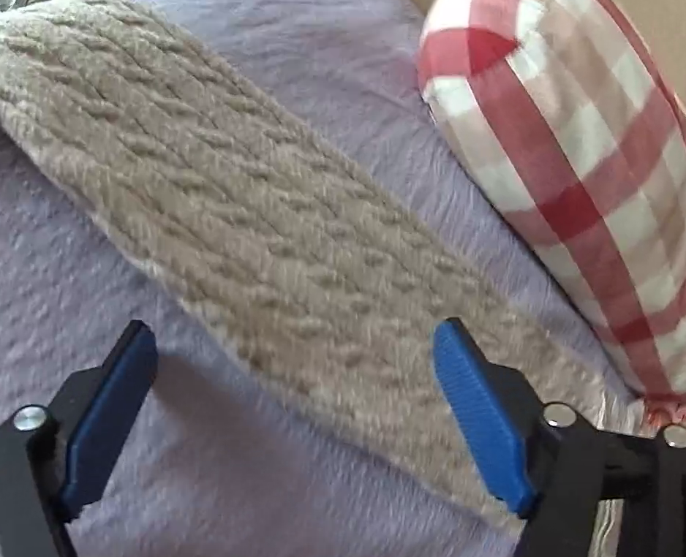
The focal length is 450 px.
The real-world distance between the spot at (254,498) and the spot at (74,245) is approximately 86 mm.
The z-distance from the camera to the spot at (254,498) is 116 mm.
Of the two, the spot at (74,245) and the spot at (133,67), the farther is the spot at (133,67).
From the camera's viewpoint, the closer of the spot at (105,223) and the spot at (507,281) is the spot at (105,223).
